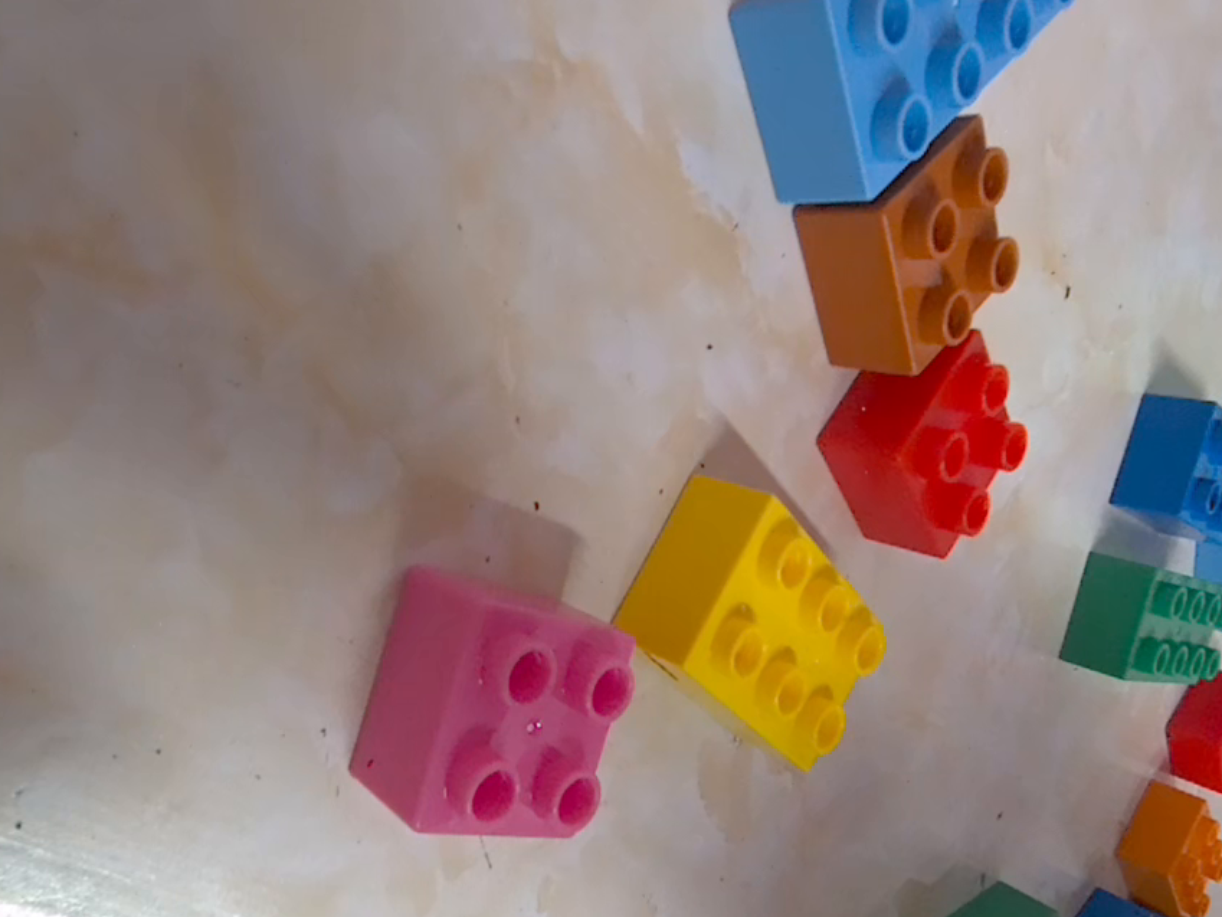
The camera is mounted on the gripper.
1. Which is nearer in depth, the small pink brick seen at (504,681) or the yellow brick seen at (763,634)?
The small pink brick.
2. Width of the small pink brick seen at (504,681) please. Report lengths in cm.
3.5 cm.
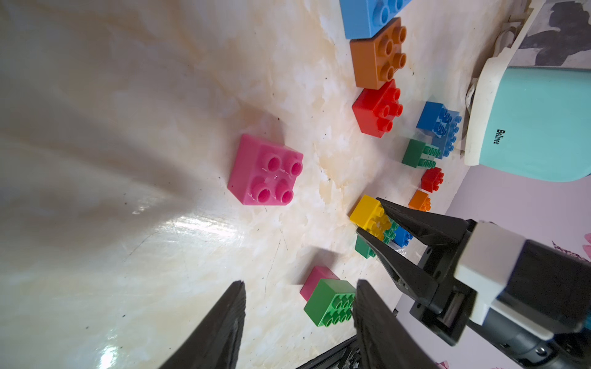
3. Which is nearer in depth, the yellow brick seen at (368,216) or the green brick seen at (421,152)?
The yellow brick.
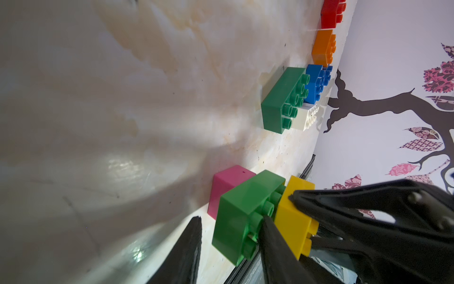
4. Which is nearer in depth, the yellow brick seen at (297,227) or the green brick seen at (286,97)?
The yellow brick.
